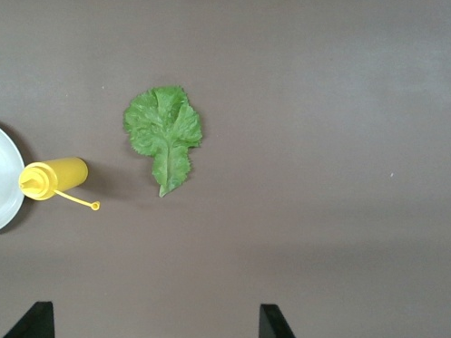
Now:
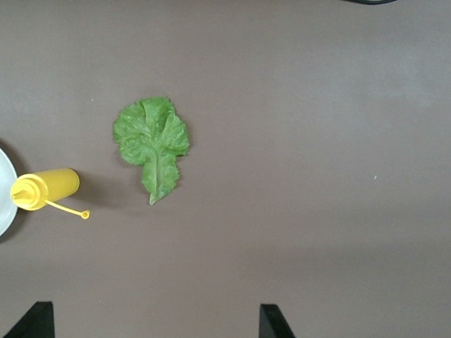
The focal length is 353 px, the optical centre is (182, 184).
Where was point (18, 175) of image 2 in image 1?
[26, 163]
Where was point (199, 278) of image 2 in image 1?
[207, 273]
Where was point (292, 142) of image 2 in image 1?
[308, 136]
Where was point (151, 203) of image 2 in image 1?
[161, 195]
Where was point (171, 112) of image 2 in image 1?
[185, 102]
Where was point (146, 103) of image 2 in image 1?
[159, 92]
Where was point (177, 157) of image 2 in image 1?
[189, 148]
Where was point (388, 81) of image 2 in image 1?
[410, 75]
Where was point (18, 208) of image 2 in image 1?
[25, 197]
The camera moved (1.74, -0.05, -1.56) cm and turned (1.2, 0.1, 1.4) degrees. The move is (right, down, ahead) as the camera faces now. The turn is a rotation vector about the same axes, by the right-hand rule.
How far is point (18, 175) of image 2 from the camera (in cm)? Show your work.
Match in image 1: (26, 163)
Lens distortion: small
Without the rotation = (26, 163) rotated by (-1.2, -0.1, -1.4) degrees = (25, 174)
Disparity in x = 25 − 18 = 7 px, too small to triangulate
Estimated depth ≈ 58.9 cm
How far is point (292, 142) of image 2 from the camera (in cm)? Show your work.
Match in image 1: (308, 136)
Lens distortion: small
Without the rotation = (308, 136) rotated by (-1.2, -0.1, -1.4) degrees = (306, 140)
Disparity in x = 306 − 292 = 14 px
Pixels from centre = 306 − 182 = 124 px
Depth = (focal length × move right − pixels from centre × move ahead) / disparity = (353 × 1.74 − 124 × (-1.56)) / 14 = (614.22 − (-193.44)) / 14 = 807.66 / 14 = 57.7 cm
